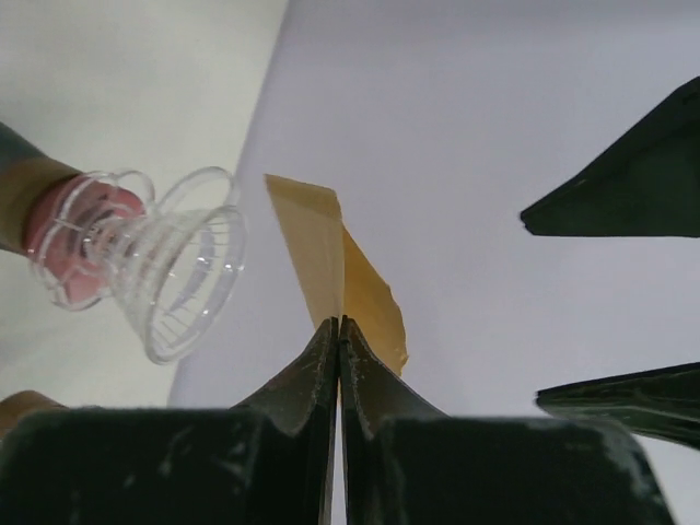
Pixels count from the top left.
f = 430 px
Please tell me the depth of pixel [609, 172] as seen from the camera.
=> 6.5 inches
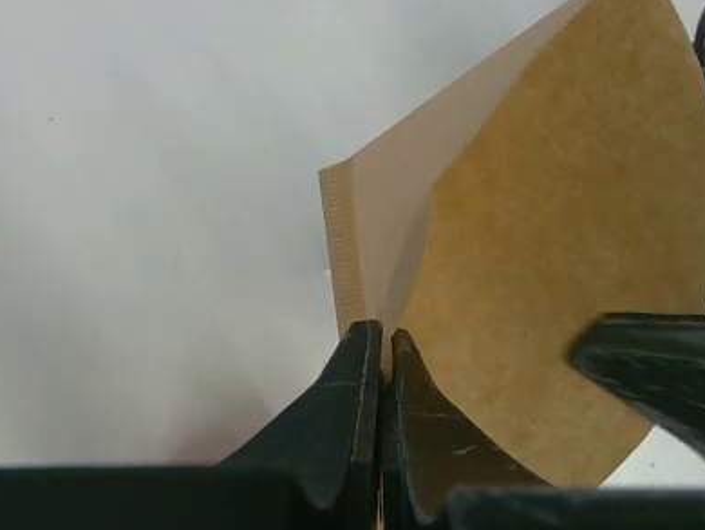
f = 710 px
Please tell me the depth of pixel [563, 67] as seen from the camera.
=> 5.1 inches
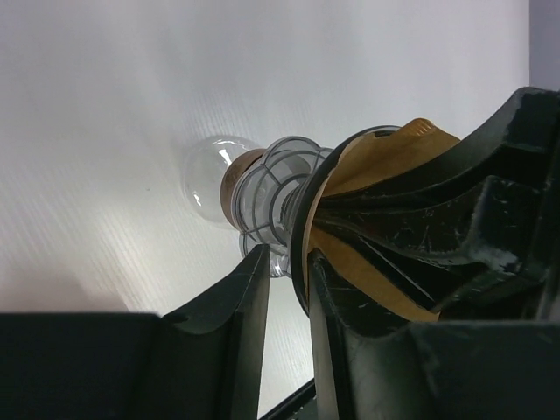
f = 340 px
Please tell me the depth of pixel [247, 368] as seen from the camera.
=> 2.8 inches
